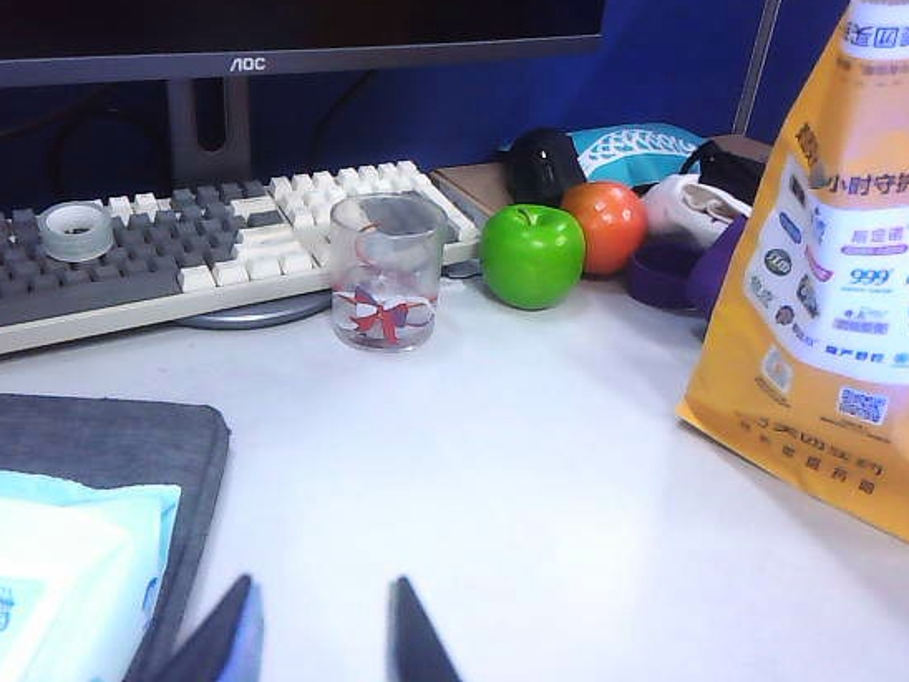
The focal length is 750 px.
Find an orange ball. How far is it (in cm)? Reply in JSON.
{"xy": [606, 208], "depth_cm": 59.7}
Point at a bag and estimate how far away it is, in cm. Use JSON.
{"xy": [802, 384], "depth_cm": 37.7}
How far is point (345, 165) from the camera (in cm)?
72.3
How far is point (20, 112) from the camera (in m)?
0.582
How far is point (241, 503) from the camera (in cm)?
38.5
